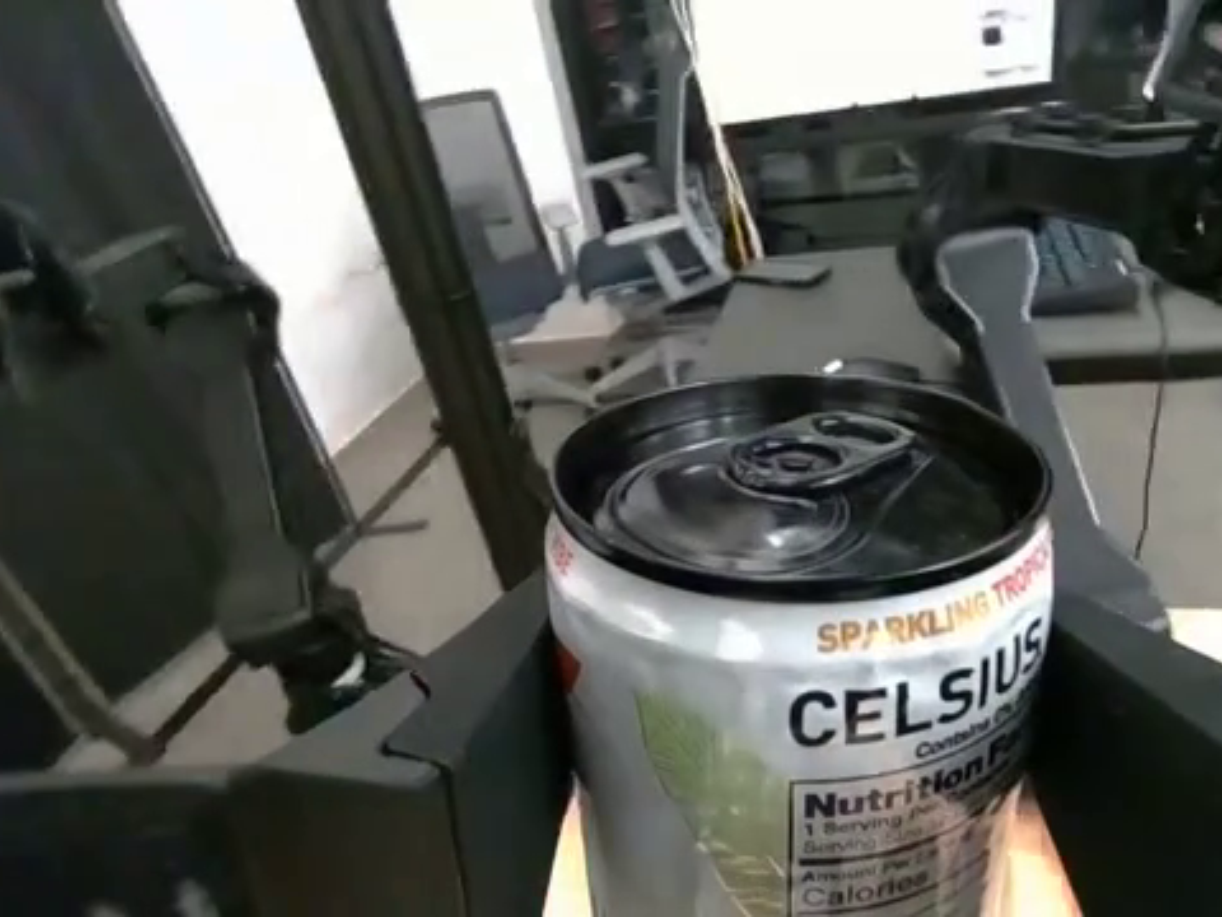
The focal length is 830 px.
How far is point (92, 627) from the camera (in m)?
1.882
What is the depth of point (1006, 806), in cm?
8.6
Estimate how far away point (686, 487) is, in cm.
9.0
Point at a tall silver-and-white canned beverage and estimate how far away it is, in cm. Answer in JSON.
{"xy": [798, 640], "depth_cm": 7.0}
